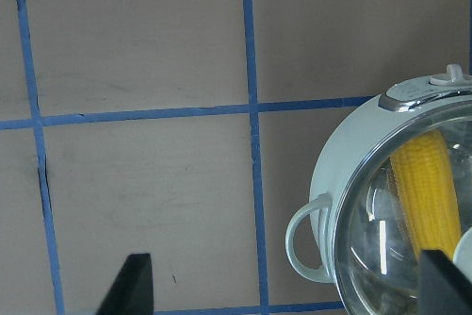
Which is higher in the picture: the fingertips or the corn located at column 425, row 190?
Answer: the corn located at column 425, row 190
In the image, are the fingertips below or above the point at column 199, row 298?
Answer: above
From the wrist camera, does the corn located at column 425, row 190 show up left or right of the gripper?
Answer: right
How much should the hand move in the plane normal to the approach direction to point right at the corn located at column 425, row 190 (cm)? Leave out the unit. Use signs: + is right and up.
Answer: 14.9, -4.4
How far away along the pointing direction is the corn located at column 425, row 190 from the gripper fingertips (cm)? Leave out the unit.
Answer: 23.1
